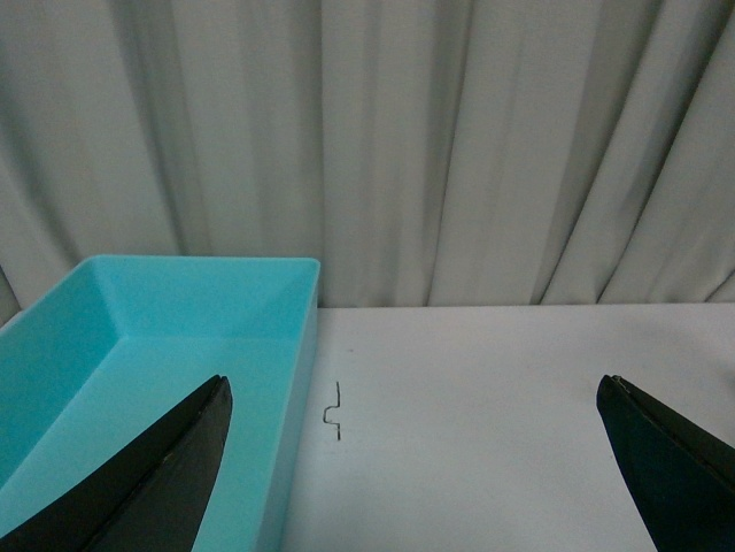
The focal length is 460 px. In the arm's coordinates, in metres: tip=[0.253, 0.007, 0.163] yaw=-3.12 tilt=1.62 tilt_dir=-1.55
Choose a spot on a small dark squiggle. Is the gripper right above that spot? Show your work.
Small dark squiggle: pixel (339, 431)
Going straight down, the gripper lands: below the image
Offset right in the image ≈ -0.027 m
Offset up in the image ≈ 0.217 m
Image right, in the arm's axes = (cos(yaw), sin(yaw)) = (cos(-3.12), sin(-3.12)) = (-1.000, -0.022)
Image up, in the arm's axes = (-sin(yaw), cos(yaw)) = (0.022, -1.000)
Move = offset right · image right + offset up · image up = -0.027 · (-1.000, -0.022) + 0.217 · (0.022, -1.000) = (0.032, -0.216) m
Goal = tip + move = (0.253, 0.007) + (0.032, -0.216) = (0.285, -0.209) m
Distance to move = √(0.032² + (-0.216)²) = 0.218 m
Lined up (within 0.02 m)? 0.218 ≥ 0.02, so no
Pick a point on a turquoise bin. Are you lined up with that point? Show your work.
Turquoise bin: pixel (208, 262)
Going straight down, the gripper lands: below the image
Offset right in the image ≈ -0.161 m
Offset up in the image ≈ 0.328 m
Image right, in the arm's axes = (cos(yaw), sin(yaw)) = (cos(-3.12), sin(-3.12)) = (-1.000, -0.022)
Image up, in the arm's axes = (-sin(yaw), cos(yaw)) = (0.022, -1.000)
Move = offset right · image right + offset up · image up = -0.161 · (-1.000, -0.022) + 0.328 · (0.022, -1.000) = (0.168, -0.324) m
Goal = tip + move = (0.253, 0.007) + (0.168, -0.324) = (0.421, -0.317) m
Distance to move = √(0.168² + (-0.324)²) = 0.365 m
Lined up (within 0.02 m)? 0.365 ≥ 0.02, so no
